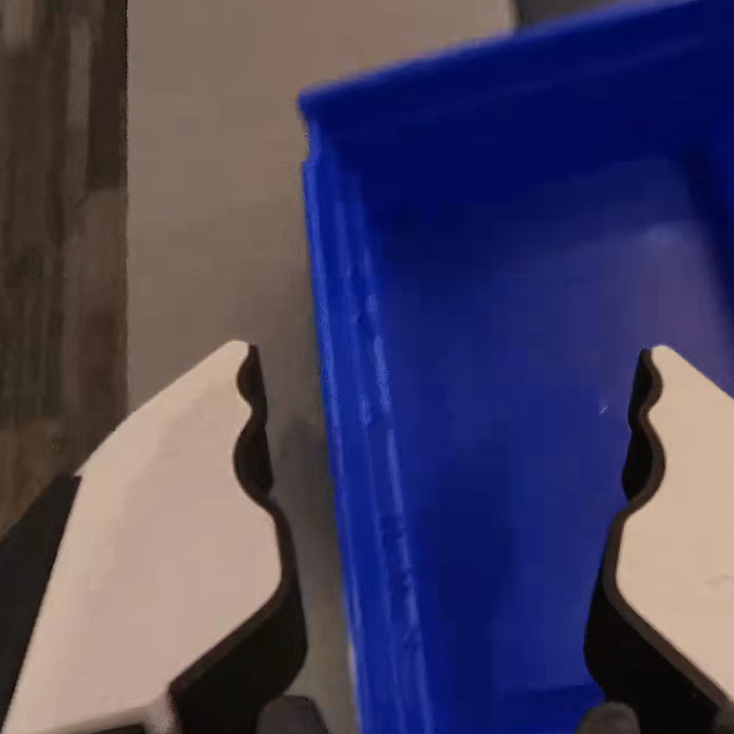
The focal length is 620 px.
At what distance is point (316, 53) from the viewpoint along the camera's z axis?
42.4cm

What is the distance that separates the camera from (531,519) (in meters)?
0.296

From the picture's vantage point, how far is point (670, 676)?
0.060 meters

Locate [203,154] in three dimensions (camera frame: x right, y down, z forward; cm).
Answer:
(-10.1, -13.9, 42.8)

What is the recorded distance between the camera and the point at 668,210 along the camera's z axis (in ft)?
1.040

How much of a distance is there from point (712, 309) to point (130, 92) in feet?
1.346

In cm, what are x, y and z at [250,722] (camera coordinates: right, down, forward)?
(-1.3, 4.1, 7.2)

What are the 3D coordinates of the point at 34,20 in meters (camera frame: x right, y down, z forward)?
(-0.812, -0.868, 1.719)

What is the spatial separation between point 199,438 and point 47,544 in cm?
2.4

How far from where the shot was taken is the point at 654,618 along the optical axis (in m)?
0.065

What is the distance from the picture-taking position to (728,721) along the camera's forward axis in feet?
0.180

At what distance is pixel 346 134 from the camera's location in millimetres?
300

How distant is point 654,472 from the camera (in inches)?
3.39

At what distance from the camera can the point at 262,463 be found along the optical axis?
10.7cm
